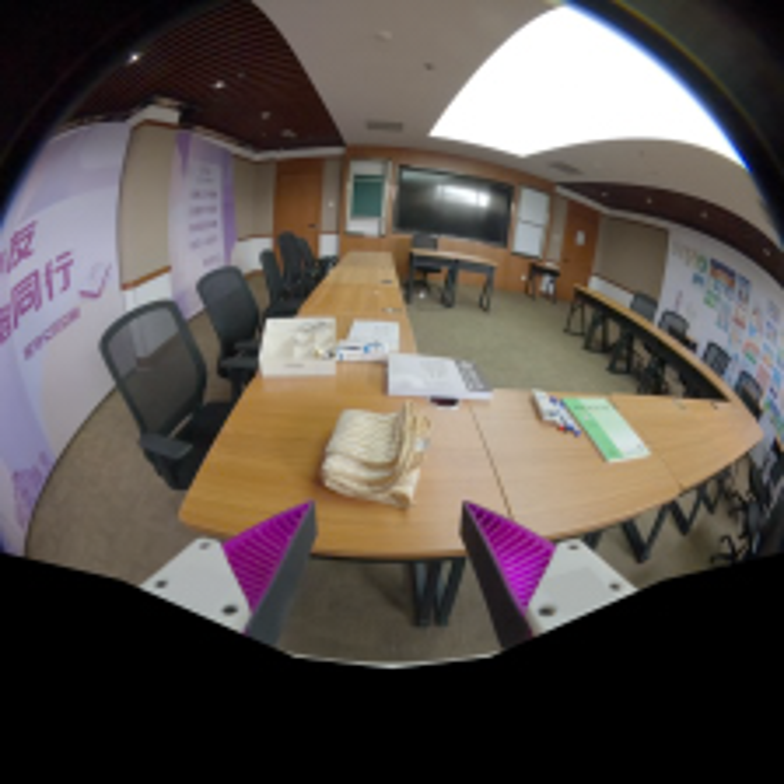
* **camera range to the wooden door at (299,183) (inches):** 179.0
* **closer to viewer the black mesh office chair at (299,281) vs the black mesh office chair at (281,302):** black mesh office chair at (281,302)
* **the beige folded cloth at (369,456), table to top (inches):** 3.7
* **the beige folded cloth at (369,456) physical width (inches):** 6.5
